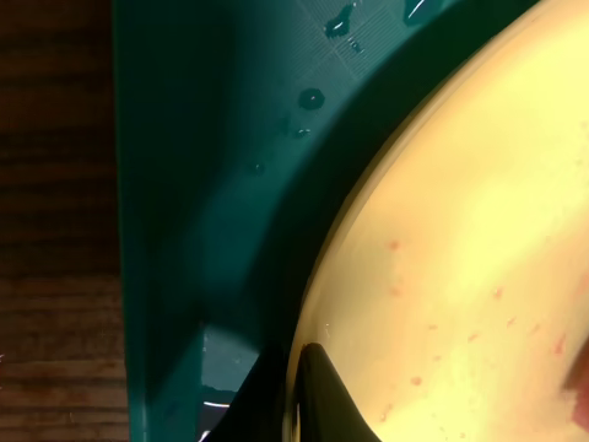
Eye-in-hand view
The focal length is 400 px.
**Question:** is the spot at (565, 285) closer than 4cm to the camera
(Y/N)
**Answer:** N.

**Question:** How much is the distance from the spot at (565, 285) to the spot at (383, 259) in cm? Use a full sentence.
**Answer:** The actual distance between the spot at (565, 285) and the spot at (383, 259) is close to 5.3cm.

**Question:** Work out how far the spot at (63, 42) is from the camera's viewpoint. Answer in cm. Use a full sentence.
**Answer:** The depth of the spot at (63, 42) is 6.8cm.

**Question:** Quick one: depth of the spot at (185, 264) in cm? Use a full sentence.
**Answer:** The picture puts the spot at (185, 264) at a depth of 8.6cm.

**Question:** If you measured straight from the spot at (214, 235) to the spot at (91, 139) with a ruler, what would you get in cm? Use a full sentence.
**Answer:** The vector from the spot at (214, 235) to the spot at (91, 139) has a length of 3.0cm.

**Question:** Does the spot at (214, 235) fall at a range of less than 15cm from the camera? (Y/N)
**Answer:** Y.

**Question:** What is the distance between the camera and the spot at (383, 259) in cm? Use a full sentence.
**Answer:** The spot at (383, 259) has a depth from the camera of 8.9cm.

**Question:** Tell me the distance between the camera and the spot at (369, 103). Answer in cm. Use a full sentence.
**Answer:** The spot at (369, 103) has a depth from the camera of 7.8cm.

